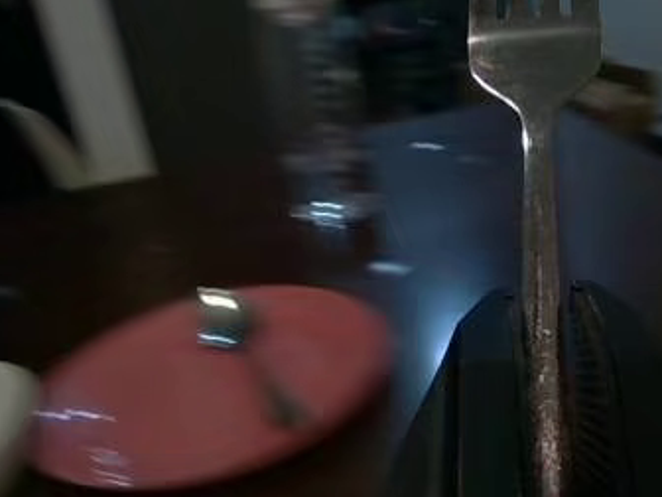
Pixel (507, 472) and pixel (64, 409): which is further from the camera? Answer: Pixel (64, 409) sits farther back.
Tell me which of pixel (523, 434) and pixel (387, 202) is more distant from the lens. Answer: It's pixel (387, 202).
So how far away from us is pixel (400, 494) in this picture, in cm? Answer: About 7.6 cm.
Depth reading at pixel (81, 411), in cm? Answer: About 49.5 cm from the camera.
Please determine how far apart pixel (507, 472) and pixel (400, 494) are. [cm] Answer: Close to 1.0 cm.
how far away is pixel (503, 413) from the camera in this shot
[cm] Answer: Its depth is about 7.7 cm.
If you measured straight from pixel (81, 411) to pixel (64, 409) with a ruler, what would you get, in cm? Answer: About 1.0 cm, straight-line.
